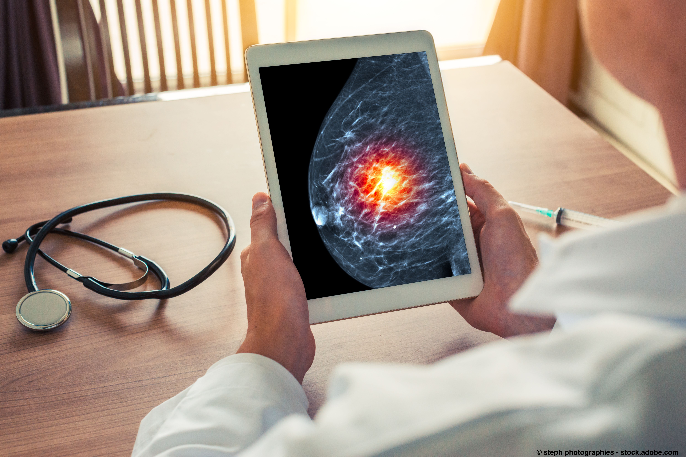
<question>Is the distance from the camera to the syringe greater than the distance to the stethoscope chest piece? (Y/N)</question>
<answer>Y</answer>
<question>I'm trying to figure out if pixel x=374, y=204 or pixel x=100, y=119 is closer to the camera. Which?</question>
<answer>Pixel x=374, y=204</answer>
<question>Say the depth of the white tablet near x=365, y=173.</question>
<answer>539 millimeters</answer>
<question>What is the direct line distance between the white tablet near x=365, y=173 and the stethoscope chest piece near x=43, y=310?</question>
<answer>287 millimeters</answer>
